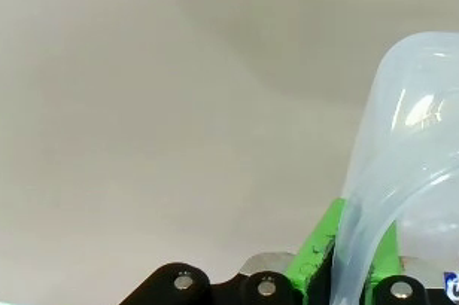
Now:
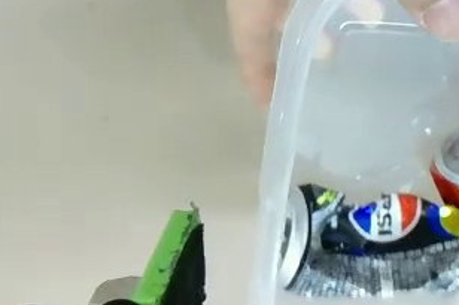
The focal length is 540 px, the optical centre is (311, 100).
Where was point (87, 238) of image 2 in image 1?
[83, 27]
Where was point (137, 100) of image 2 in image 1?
out of view
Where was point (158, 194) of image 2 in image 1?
out of view
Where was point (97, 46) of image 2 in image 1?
out of view
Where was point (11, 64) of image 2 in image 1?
out of view
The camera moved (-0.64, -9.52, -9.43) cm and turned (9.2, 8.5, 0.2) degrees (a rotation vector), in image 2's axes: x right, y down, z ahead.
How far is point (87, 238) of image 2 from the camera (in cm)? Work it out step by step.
Match in image 1: (83, 27)
Lens distortion: too large to triangulate
Estimated depth ~ 35.5 cm
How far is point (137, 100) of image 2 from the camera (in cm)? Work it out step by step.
Match in image 1: out of view, so can't triangulate
Estimated depth ~ 33.2 cm
